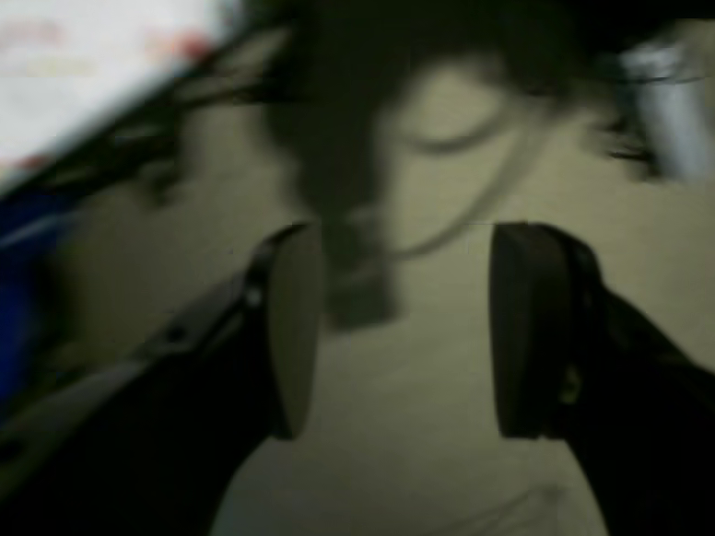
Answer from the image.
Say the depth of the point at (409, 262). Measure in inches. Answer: The depth is 10.5 inches.
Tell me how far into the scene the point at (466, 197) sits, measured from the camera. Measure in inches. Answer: Looks like 9.9 inches.
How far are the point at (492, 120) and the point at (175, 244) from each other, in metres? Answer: Roughly 0.175 metres in a straight line.
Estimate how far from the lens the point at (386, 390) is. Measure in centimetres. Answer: The point at (386, 390) sits about 27.4 centimetres away.
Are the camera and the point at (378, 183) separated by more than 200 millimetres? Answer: yes
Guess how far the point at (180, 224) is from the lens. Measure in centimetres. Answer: 27.5 centimetres.
